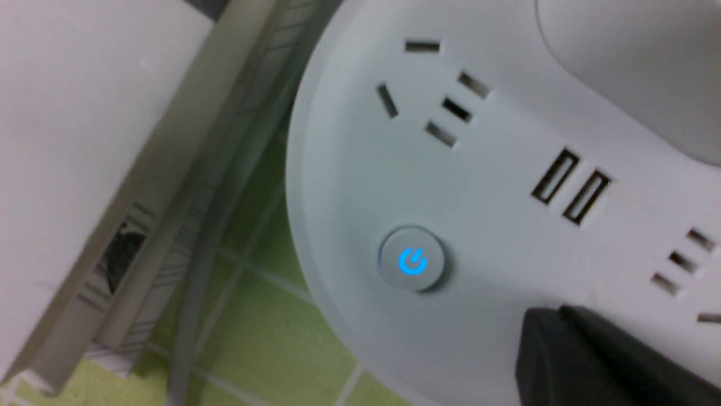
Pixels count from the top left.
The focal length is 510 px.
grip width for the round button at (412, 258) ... 1.5 centimeters
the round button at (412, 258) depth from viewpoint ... 11.9 centimeters
